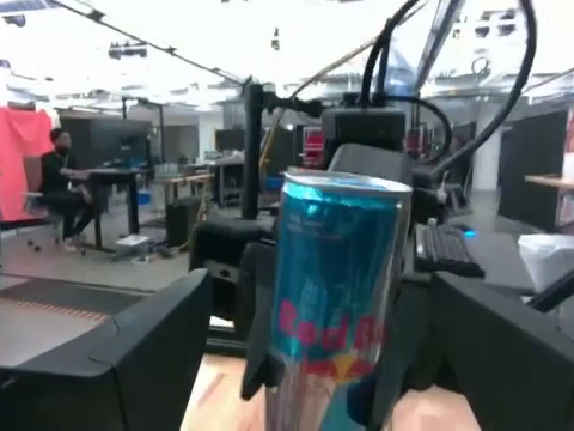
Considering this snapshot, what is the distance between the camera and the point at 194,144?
5.270m

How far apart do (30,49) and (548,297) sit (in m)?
5.784

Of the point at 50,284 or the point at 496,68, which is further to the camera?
the point at 496,68

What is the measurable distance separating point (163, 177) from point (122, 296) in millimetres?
1810

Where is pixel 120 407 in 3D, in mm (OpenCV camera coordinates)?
(-26, 30, 59)

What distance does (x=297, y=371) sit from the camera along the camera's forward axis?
5.67 inches

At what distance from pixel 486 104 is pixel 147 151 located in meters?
4.113

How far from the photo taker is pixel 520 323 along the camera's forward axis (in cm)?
7.2

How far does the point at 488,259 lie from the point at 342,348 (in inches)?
40.43

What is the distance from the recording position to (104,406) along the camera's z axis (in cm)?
5.5

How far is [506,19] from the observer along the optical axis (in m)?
4.551

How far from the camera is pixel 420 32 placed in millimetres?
4179

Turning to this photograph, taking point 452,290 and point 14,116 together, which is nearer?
point 452,290

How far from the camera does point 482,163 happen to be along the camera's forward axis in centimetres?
479.7

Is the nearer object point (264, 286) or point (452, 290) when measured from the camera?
point (452, 290)

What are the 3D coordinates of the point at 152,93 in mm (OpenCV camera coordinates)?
(-1775, -1599, 5101)

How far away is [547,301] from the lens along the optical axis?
54.9 cm

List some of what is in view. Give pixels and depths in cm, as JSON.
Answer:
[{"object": "held can", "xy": [337, 298], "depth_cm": 13.3}]
